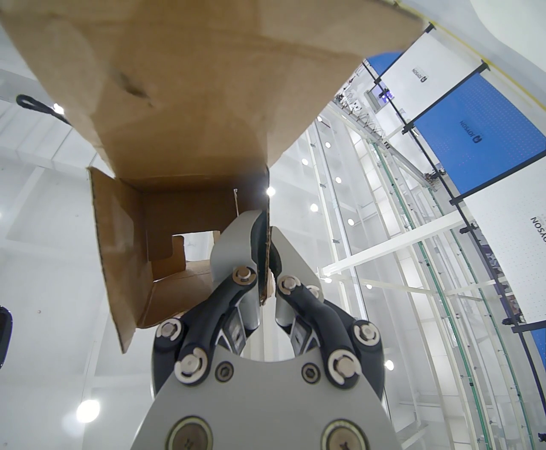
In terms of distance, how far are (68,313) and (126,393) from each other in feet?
6.711

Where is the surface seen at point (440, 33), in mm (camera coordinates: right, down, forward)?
(2641, -2982, 2689)

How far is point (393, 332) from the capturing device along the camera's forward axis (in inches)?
179.15

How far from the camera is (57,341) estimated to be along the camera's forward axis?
3.708 meters

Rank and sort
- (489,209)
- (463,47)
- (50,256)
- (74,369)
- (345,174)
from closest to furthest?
(489,209), (463,47), (74,369), (50,256), (345,174)

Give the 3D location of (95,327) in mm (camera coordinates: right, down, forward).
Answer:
(-3596, 2049, 4079)

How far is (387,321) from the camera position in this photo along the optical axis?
4626 mm

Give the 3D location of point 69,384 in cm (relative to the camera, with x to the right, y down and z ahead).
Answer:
(-375.9, 294.0, 349.6)

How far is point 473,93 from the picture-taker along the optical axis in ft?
7.489

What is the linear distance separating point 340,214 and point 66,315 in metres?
6.468

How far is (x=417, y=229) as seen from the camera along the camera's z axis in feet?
9.100

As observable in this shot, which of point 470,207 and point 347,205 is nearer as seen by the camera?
point 470,207

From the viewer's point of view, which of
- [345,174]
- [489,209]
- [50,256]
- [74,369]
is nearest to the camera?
[489,209]

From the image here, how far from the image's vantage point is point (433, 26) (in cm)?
275.7

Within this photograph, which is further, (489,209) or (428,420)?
(428,420)

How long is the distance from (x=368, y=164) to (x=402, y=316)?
453.9 cm

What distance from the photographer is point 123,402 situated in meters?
3.707

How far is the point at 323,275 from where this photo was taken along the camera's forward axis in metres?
4.167

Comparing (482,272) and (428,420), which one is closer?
(428,420)

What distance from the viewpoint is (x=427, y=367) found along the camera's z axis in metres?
4.249

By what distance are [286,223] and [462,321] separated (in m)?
4.734

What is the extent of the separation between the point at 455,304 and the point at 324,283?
3339mm

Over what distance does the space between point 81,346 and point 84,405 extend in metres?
1.079
